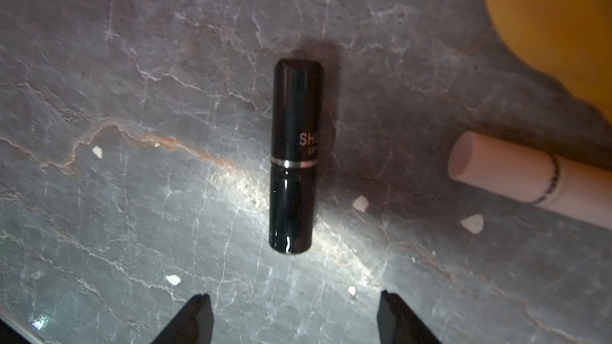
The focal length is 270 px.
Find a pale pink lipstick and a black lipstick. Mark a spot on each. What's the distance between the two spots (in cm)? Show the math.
Pale pink lipstick: pixel (527, 180), depth ≈ 9.4 cm
Black lipstick: pixel (295, 157), depth ≈ 10.6 cm
Difference in the image plane ≈ 8.2 cm
Depth difference = 10.6 - 9.4 = 1.2 cm
Total distance = √(difference in the image plane² + depth difference²) = √(8.2² + 1.2²) = 8.3 cm
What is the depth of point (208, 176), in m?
0.138
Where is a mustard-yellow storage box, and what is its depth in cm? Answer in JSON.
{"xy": [584, 8], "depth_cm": 9.2}
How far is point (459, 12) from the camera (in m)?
0.102
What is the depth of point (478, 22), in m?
0.102
